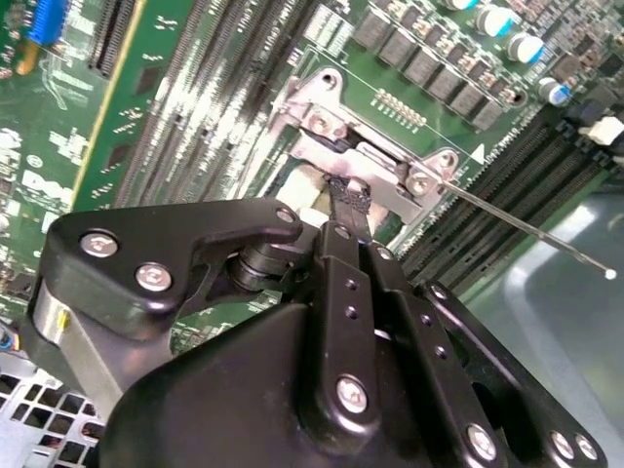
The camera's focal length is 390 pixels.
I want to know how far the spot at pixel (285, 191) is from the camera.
~15 centimeters
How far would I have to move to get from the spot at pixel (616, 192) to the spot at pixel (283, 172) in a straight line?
~13 centimeters
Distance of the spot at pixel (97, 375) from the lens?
~6 centimeters
